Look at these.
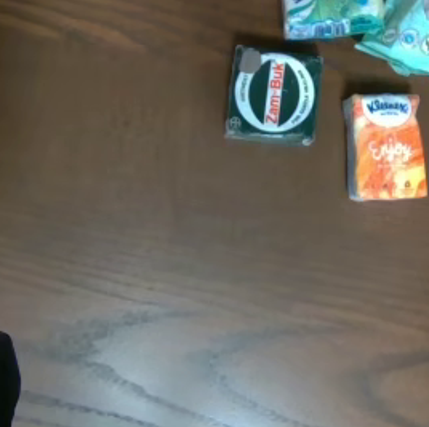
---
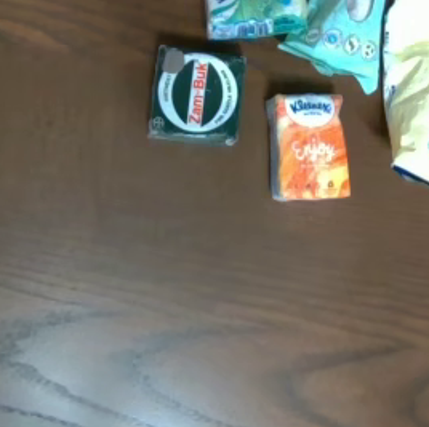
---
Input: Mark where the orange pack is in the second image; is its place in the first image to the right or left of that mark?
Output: Right
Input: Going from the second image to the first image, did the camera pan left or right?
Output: Left
